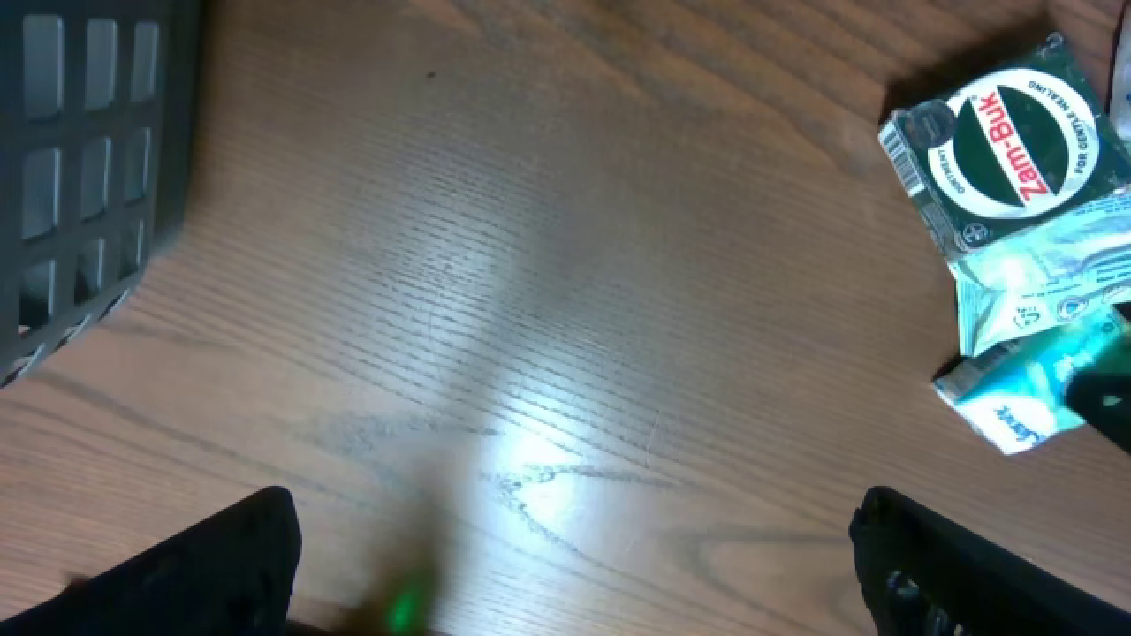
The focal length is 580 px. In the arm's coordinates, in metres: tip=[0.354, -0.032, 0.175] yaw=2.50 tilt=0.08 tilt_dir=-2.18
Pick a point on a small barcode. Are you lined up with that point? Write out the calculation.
Small barcode: at (889, 135)
Where the gripper would land: (569, 248)
Gap right in the image ≈ 0.129 m
Gap up in the image ≈ 0.053 m
Image right, in the arm's axes = (cos(yaw), sin(yaw)) = (cos(2.50), sin(2.50)) = (-0.801, 0.598)
Image up, in the arm's axes = (-sin(yaw), cos(yaw)) = (-0.598, -0.801)
Move = gap right · image right + gap up · image up = 0.129 · (-0.801, 0.598) + 0.053 · (-0.598, -0.801) = (-0.135, 0.035) m
Goal = tip + move = (0.354, -0.032) + (-0.135, 0.035) = (0.219, 0.003) m
Distance to move = √((-0.135)² + 0.035²) = 0.139 m
Lined up (within 0.02 m)? 0.139 ≥ 0.02, so no
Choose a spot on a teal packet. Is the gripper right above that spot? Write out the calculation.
Teal packet: at (1002, 389)
Where the gripper would land: (569, 248)
Gap right in the image ≈ 0.197 m
Gap up in the image ≈ -0.056 m
Image right, in the arm's axes = (cos(yaw), sin(yaw)) = (cos(2.50), sin(2.50)) = (-0.801, 0.598)
Image up, in the arm's axes = (-sin(yaw), cos(yaw)) = (-0.598, -0.801)
Move = gap right · image right + gap up · image up = 0.197 · (-0.801, 0.598) + (-0.056) · (-0.598, -0.801) = (-0.124, 0.163) m
Goal = tip + move = (0.354, -0.032) + (-0.124, 0.163) = (0.230, 0.131) m
Distance to move = √((-0.124)² + 0.163²) = 0.205 m
Lined up (within 0.02 m)? 0.205 ≥ 0.02, so no
